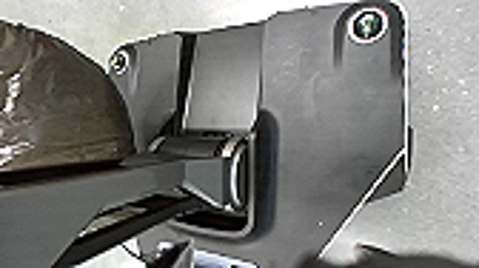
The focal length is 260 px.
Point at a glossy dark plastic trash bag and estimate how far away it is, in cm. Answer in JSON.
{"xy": [67, 126], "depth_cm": 32.3}
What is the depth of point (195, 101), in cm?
57.5
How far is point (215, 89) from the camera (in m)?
0.560
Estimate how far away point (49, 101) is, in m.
0.312
